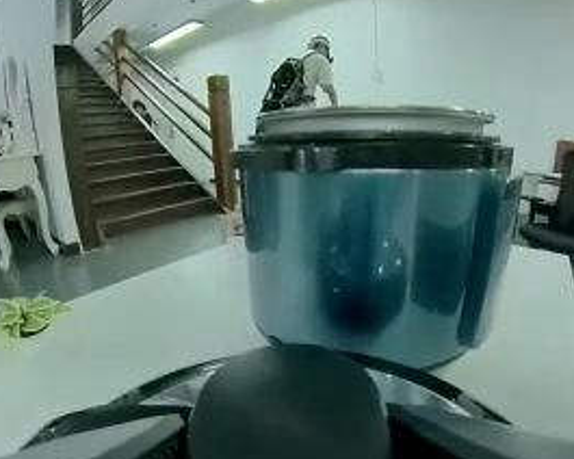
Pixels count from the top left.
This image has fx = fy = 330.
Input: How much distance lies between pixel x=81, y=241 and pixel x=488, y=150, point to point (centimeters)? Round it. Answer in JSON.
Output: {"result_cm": 248}
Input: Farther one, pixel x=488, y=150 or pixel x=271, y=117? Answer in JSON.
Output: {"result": "pixel x=271, y=117"}
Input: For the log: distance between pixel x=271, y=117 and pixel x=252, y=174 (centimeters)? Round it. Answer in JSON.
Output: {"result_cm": 5}
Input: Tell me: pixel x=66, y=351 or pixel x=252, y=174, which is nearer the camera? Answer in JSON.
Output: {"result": "pixel x=252, y=174"}
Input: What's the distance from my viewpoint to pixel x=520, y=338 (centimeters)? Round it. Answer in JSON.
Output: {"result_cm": 31}
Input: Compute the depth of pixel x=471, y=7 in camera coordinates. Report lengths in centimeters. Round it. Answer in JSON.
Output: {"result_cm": 247}
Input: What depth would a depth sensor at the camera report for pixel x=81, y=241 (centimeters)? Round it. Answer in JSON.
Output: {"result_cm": 209}
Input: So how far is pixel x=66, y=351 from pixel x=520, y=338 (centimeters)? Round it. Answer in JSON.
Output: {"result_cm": 51}
